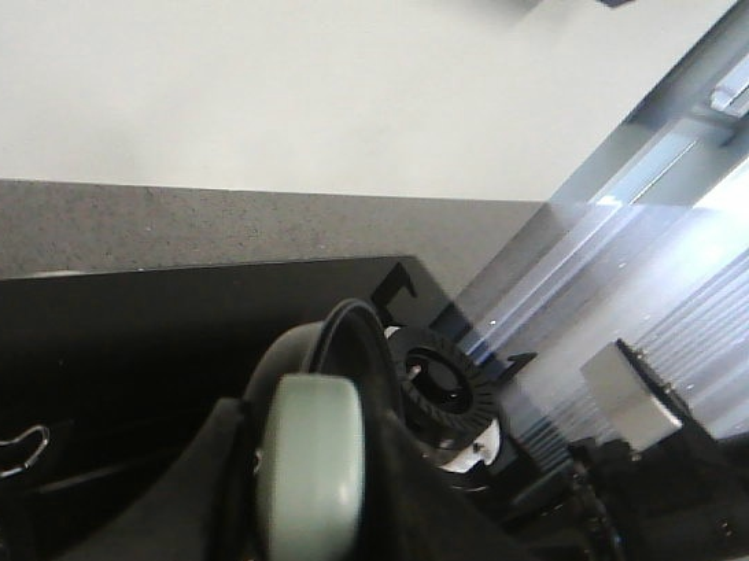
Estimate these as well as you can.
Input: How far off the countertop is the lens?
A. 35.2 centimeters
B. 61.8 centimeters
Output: A.
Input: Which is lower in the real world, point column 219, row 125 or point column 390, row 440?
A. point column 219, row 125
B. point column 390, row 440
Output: A.
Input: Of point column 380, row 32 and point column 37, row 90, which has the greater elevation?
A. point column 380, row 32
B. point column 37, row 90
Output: A.
